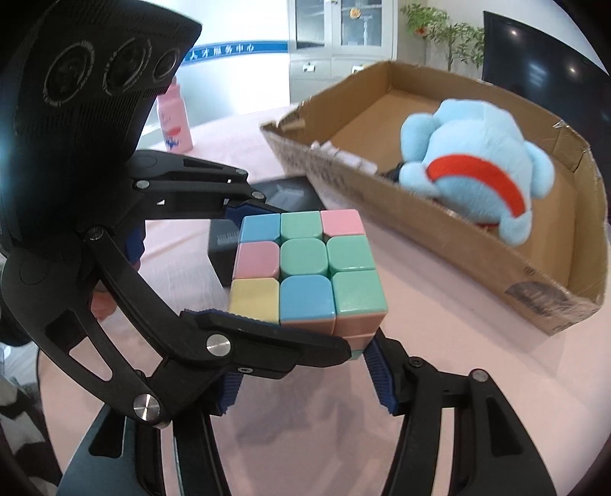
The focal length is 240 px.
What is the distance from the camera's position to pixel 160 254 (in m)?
0.216

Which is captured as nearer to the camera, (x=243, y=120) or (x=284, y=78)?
(x=243, y=120)

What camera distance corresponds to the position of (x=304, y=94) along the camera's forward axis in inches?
50.88

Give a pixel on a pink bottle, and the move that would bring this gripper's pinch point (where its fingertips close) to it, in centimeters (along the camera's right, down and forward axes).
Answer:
(174, 118), offset (-25.8, -30.6, 23.4)

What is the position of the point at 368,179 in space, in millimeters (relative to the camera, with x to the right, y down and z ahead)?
(55, -64, 190)

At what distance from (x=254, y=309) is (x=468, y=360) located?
0.517 feet

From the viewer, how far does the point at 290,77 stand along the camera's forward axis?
1.281 metres

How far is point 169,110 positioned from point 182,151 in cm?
10.0

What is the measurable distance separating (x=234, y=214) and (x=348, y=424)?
145 millimetres

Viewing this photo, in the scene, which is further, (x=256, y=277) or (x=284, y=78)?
(x=284, y=78)

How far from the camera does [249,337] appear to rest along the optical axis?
0.218 ft

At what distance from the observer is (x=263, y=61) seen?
3.823 feet

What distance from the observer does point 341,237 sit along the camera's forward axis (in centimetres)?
10.7

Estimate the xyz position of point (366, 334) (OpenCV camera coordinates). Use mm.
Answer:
(26, 34, 94)

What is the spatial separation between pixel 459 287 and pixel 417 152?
0.491 feet

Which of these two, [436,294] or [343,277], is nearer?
[343,277]

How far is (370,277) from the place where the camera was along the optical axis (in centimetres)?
9.3

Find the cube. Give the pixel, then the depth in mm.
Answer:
(306,267), 99 mm

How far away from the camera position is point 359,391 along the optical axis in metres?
0.130
